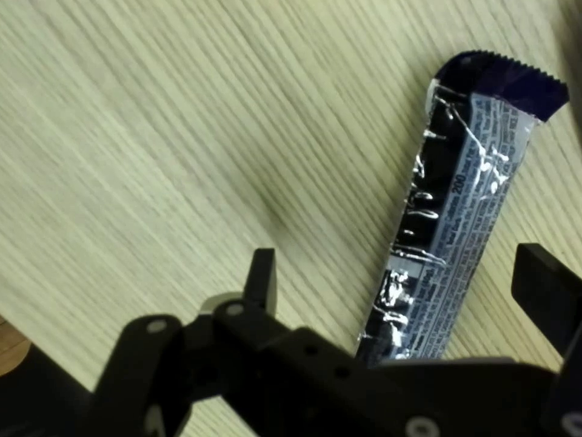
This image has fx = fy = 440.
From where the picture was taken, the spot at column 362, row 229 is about 7 in away.
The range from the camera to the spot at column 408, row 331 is 7 in.
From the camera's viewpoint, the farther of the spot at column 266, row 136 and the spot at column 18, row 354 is the spot at column 18, row 354.
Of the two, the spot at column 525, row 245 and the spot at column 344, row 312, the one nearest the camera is the spot at column 525, row 245.
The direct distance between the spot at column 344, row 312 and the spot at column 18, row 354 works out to 45 in.
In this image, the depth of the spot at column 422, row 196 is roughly 6 in.
